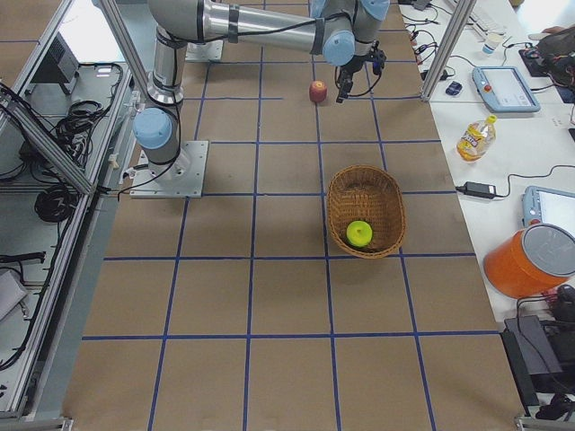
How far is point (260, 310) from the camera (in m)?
0.98
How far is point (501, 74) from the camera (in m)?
1.58
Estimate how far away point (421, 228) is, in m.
1.11
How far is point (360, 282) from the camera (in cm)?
102.4
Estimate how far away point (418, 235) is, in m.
1.10
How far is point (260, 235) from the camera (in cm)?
110.3
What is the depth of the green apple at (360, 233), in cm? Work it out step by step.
Physical span ≈ 7.6 cm
Edges: (347, 233), (372, 233)
Apparent span = 372 - 347 = 25 px
Focal length ≈ 330 px
Distance from the camera = focal length × physical span / apparent span = 330 × 7.6 / 25 = 100.3 cm
